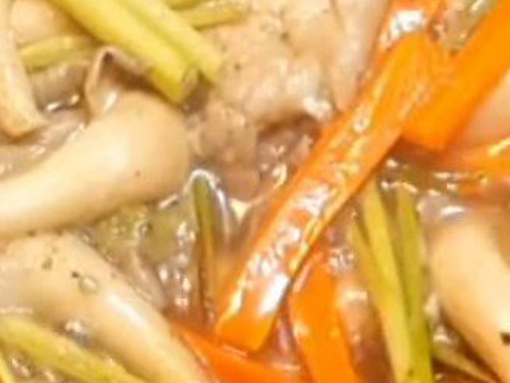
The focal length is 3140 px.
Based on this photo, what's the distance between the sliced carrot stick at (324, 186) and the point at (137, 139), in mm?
34 millimetres

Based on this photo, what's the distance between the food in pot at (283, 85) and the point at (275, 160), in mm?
14 millimetres

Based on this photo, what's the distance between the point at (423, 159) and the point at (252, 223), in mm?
33 millimetres

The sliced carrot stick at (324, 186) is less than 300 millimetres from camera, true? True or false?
False

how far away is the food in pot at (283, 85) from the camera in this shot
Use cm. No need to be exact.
55 centimetres

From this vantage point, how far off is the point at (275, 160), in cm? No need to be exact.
56 centimetres

